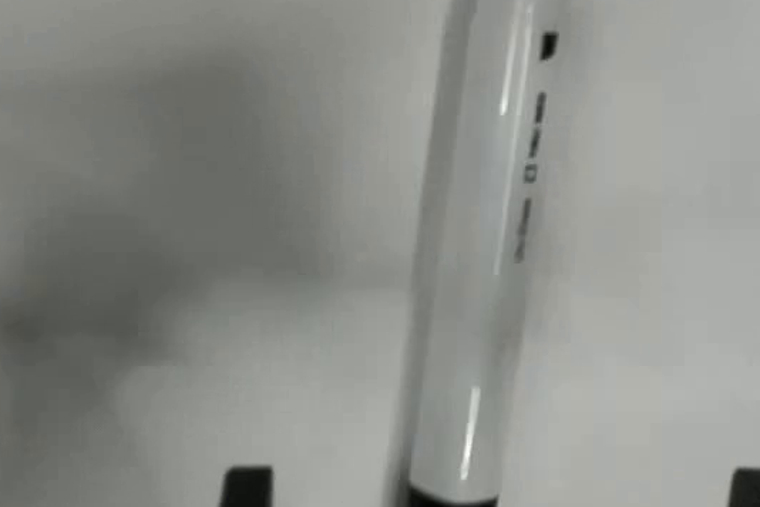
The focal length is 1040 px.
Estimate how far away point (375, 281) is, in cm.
22.0
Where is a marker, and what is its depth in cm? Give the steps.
Location: (484, 205)
Opposite edges: (428, 300), (522, 314)
Span in the image = √((522 - 428)² + (314 - 300)²) = 95 px
True span ≈ 2.1 cm
Depth = focal length · true span / span in the image = 1040 · 2.1 / 95 = 23.0 cm
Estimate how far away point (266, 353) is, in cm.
22.1
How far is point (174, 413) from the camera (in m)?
0.221
